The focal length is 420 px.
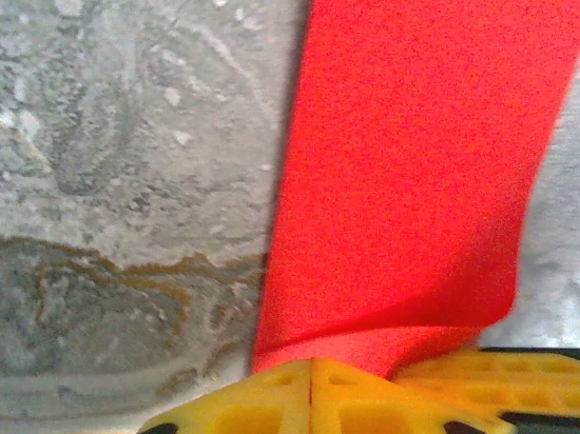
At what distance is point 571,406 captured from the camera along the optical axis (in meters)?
0.108

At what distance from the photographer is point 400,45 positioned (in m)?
0.088

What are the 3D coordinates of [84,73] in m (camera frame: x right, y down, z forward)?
(-0.030, -0.021, 0.061)

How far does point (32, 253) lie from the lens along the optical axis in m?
0.066

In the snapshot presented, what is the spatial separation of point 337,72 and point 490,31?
0.047m

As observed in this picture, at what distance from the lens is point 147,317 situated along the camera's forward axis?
0.263ft

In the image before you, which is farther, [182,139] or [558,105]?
[558,105]

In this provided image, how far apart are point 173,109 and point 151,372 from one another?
0.053 metres

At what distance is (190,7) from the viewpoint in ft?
0.215

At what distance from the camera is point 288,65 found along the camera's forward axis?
77 millimetres

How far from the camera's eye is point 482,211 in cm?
12.3

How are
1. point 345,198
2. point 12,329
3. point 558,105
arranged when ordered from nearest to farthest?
point 12,329 < point 345,198 < point 558,105

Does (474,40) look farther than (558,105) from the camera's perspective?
No

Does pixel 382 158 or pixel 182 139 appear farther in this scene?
pixel 382 158

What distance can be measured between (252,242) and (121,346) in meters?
0.032

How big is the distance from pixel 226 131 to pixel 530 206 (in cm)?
11.5

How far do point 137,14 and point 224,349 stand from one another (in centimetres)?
6.8

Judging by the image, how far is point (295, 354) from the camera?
0.103 metres

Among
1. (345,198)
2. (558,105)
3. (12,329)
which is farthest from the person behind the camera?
(558,105)

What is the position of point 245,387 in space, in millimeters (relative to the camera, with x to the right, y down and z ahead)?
(-8, 31, 75)

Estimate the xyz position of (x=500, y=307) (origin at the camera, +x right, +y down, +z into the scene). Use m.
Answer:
(0.070, 0.030, 0.135)

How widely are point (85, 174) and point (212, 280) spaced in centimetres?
3.2

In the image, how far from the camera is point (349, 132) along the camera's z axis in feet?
0.292
